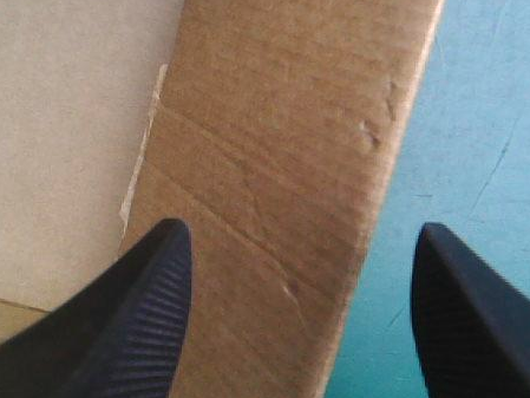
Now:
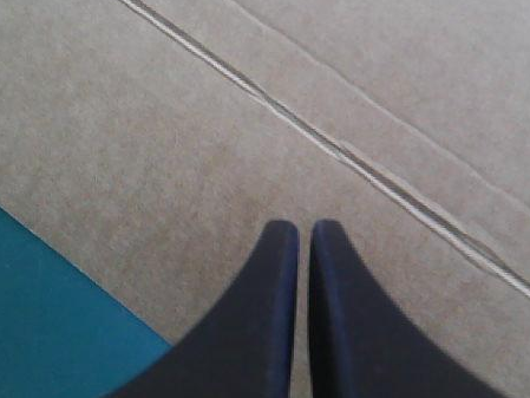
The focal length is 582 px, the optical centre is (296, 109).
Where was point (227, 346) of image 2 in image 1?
on the gripper
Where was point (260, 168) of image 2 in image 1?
out of view
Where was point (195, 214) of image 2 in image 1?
out of view
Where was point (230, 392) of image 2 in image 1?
on the gripper
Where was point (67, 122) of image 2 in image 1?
out of view
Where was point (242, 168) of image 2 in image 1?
out of view
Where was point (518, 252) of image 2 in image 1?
out of view
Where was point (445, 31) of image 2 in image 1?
out of view
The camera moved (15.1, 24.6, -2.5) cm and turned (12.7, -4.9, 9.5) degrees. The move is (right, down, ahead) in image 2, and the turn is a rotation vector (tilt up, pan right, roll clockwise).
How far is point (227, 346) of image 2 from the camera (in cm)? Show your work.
Same point in image 1: it moves with the camera, so can't triangulate
Estimated depth ≈ 7.4 cm
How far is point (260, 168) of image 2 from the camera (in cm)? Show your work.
Same point in image 1: out of view, so can't triangulate
Estimated depth ≈ 22.3 cm
